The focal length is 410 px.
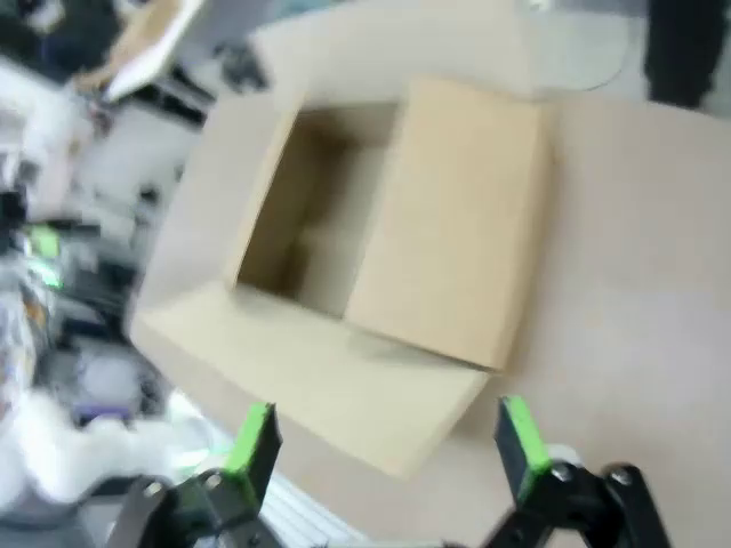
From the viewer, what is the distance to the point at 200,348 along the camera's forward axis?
352mm

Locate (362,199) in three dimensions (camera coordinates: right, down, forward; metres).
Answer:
(-0.005, -0.114, 0.544)

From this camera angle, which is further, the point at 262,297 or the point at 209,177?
the point at 209,177

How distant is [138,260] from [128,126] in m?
2.025

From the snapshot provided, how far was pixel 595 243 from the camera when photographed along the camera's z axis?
0.374 metres

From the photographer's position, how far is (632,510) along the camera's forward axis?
0.231 feet

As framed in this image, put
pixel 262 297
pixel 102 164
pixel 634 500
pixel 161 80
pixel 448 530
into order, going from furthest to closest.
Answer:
pixel 102 164 → pixel 161 80 → pixel 262 297 → pixel 448 530 → pixel 634 500

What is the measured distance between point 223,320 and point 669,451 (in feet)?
1.517

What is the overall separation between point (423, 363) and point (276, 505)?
513 millimetres

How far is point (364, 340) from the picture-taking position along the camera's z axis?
1.209 feet

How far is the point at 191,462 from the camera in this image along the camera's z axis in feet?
2.311

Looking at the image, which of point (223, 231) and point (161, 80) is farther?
point (161, 80)

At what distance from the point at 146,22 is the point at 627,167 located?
6.241 ft

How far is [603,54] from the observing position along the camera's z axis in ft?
3.859

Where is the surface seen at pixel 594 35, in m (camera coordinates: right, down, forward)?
(0.876, -0.955, 1.204)

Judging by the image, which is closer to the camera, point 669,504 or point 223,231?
point 669,504

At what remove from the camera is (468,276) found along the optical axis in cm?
31.7

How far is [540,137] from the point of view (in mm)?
329

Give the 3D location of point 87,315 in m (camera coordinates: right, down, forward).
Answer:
(-1.481, 0.165, 1.843)

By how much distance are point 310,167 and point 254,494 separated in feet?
1.743

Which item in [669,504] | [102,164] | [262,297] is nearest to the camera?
[669,504]

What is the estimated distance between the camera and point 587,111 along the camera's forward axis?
1.316 ft

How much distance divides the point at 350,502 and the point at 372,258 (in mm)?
311
